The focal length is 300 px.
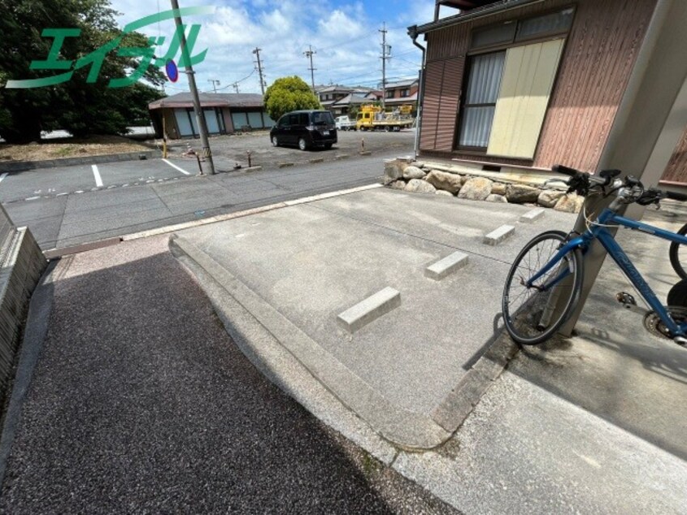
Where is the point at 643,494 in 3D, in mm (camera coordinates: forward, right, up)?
(1458, 1440, -1138)

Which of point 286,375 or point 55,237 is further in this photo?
point 55,237

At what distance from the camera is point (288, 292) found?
3.23 metres

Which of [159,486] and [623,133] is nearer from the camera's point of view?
[159,486]

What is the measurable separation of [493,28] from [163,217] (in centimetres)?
725

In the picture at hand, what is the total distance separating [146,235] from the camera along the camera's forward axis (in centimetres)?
491

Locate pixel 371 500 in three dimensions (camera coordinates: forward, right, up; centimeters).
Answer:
(150, 14, -120)

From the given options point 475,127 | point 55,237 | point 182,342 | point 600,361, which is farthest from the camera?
point 475,127

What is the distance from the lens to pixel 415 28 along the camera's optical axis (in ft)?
20.9

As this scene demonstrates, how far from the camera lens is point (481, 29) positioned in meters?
5.73

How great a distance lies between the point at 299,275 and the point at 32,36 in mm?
19524

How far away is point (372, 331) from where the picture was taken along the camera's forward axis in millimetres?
2621

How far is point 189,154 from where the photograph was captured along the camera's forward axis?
13771 mm

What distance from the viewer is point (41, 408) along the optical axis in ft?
6.63

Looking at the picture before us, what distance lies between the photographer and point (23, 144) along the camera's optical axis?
14.8 m

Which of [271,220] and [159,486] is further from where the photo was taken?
[271,220]

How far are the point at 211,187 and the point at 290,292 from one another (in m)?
6.54

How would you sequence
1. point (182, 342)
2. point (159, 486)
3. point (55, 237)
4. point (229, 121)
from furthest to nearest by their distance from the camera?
1. point (229, 121)
2. point (55, 237)
3. point (182, 342)
4. point (159, 486)

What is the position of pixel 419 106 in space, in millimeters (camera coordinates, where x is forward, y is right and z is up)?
(7046, 1774, 3520)

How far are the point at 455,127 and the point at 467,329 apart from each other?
5445 millimetres

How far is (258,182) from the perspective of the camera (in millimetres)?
9012

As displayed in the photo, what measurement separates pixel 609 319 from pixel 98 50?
22.7 metres

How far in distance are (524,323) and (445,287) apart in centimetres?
81
